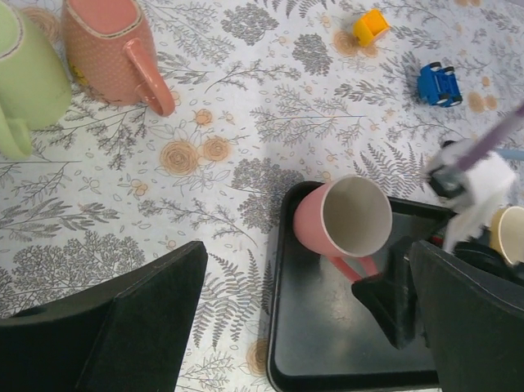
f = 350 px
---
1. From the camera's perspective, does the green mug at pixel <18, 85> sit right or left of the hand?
Left.
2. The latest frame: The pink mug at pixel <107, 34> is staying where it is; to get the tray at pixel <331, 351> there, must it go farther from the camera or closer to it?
Closer.
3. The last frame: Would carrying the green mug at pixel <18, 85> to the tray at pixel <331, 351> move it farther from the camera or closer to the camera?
Farther.
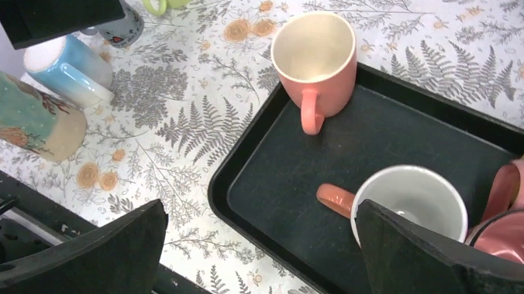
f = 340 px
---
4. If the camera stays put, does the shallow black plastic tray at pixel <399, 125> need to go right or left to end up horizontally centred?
Left.
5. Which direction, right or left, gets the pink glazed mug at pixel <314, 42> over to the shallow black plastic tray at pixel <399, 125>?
Right.
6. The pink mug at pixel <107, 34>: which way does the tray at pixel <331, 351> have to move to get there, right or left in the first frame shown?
Left.
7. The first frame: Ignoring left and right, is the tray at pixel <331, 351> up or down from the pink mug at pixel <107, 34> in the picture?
Down.
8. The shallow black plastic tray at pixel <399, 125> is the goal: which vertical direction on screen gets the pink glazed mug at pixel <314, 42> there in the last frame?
Down.
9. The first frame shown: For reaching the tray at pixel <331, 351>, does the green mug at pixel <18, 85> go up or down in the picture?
Down.
